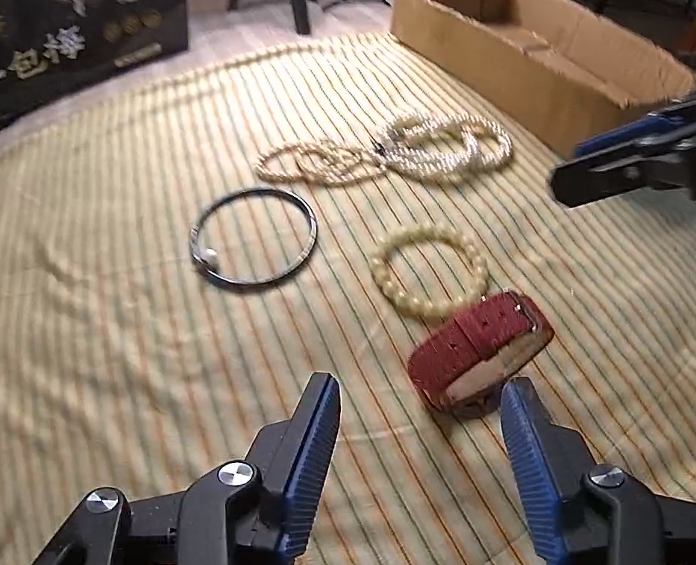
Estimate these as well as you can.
<question>What distance separates the point at column 80, row 289 from the camera (metres)?</question>
<answer>0.219</answer>
<question>Is the point at column 538, row 66 more remote from the camera than the point at column 188, row 387? True or false?</question>
<answer>True</answer>
<question>How far is the point at column 479, row 16 from me, looking through this camera (metres)?</question>
<answer>0.435</answer>
<question>The point at column 80, row 289 to the point at column 188, row 387, how far (metres)?</question>
<answer>0.089</answer>
<question>How far from the camera would you say the point at column 399, row 240 is (metres)?</question>
<answer>0.245</answer>
<question>Report the depth value at the point at column 254, row 411. I need it in metres.</question>
<answer>0.188</answer>
<question>dist the point at column 399, row 240 to the point at column 189, row 408 (metres)?</question>
<answer>0.137</answer>
<question>Need depth of the point at column 189, row 408 from the camera. I need it in metres.</question>
<answer>0.187</answer>
